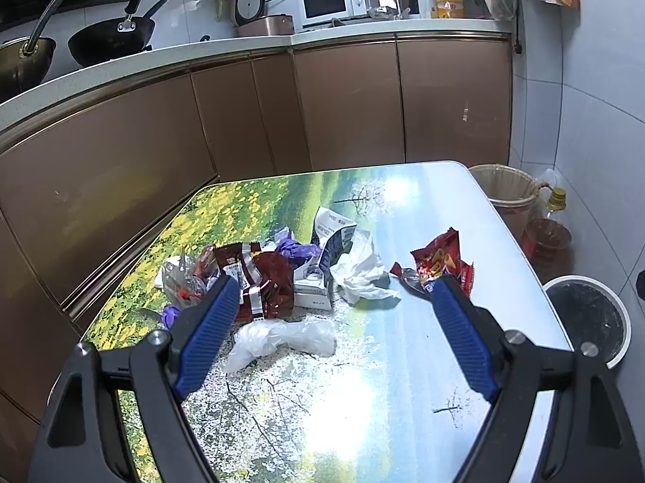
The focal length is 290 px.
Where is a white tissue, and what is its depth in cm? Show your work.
Location: (360, 267)
Edges: (336, 282), (381, 261)
Apparent span = √((381 − 336)² + (282 − 261)²) = 50 px
True span ≈ 5.3 cm
Depth = focal length × true span ÷ apparent span = 290 × 5.3 ÷ 50 = 30.7 cm
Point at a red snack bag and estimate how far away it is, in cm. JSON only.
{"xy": [441, 256], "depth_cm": 27.2}
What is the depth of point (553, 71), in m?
0.689
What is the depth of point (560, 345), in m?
0.186
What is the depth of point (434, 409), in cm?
17.6
